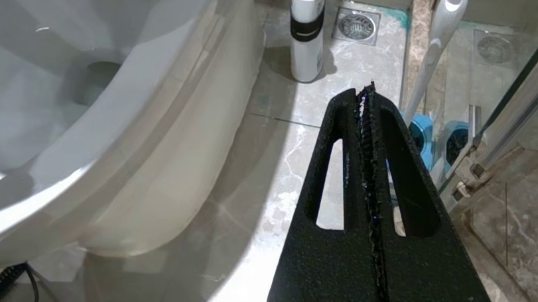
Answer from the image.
Rotating the image by a full turn, which half holds the floor drain, left or right?
Answer:
right
To set a sponge in the same half of the image as the floor drain, should the robot put it in the left or right half?
Answer:
right
